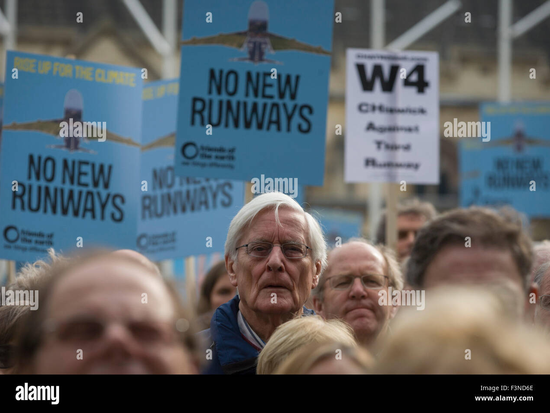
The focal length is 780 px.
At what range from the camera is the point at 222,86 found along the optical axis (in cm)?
517

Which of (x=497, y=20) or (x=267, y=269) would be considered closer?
(x=267, y=269)

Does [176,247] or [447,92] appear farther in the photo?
[447,92]

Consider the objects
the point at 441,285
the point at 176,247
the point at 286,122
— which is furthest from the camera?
the point at 176,247

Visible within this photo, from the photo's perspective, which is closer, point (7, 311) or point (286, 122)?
point (7, 311)

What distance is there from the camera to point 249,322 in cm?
354

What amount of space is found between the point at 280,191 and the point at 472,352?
366 cm

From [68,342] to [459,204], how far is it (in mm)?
29060

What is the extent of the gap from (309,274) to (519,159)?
697 cm

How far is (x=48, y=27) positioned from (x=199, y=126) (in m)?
26.1

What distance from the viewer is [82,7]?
32493 millimetres

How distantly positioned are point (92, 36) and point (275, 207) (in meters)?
27.0

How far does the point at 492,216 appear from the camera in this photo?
2.67 meters

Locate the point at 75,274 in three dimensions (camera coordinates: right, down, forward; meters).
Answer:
(-0.44, 0.15, 1.71)

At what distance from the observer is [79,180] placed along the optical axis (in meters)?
5.38

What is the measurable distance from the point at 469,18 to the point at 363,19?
2823 centimetres

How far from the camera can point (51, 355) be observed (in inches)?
64.2

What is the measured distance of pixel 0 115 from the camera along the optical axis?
8.86 metres

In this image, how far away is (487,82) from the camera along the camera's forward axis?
32039mm

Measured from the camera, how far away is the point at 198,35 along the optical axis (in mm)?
5195

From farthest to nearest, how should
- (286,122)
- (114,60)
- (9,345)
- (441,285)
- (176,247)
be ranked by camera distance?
1. (114,60)
2. (176,247)
3. (286,122)
4. (9,345)
5. (441,285)

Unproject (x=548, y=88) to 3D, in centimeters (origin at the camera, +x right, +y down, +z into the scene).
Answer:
(1129, -488, 3213)
